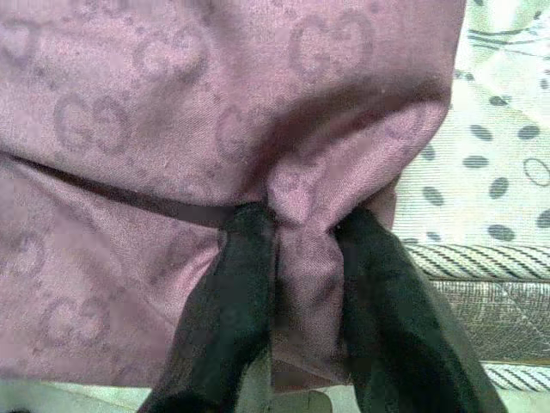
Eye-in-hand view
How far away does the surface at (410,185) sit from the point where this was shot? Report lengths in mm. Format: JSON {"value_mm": 97}
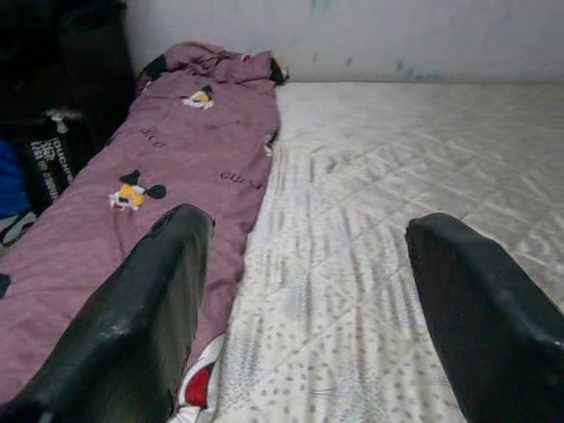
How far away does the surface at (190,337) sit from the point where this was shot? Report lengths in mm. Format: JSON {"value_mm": 83}
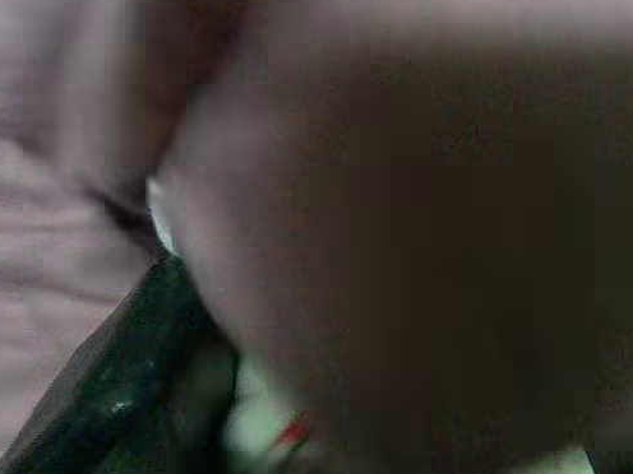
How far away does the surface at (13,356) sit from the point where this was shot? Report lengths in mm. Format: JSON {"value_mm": 91}
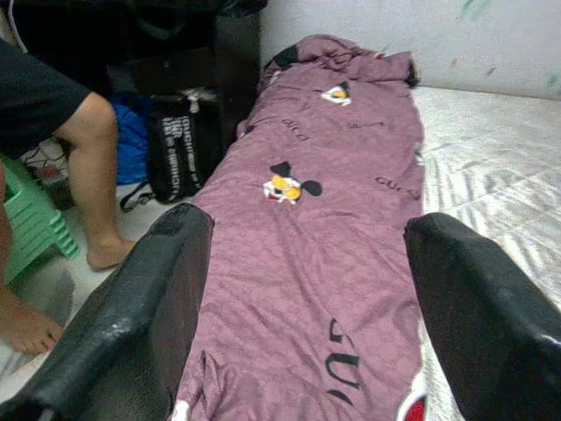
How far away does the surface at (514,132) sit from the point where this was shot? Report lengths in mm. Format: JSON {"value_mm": 961}
